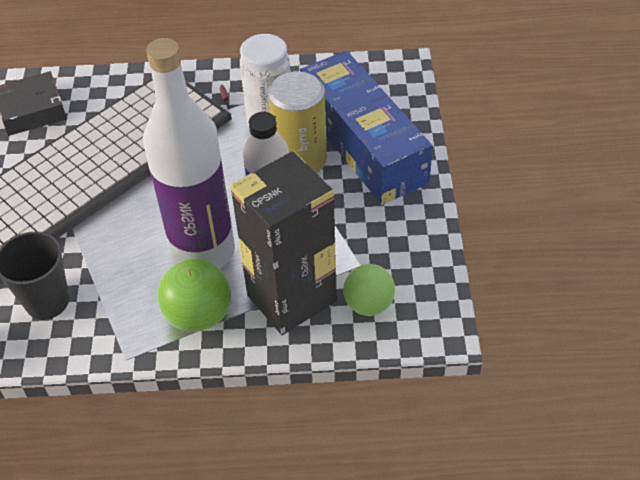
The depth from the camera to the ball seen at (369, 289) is 40.5 inches.
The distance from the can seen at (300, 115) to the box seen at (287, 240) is 8.8 inches.
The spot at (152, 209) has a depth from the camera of 46.3 inches.
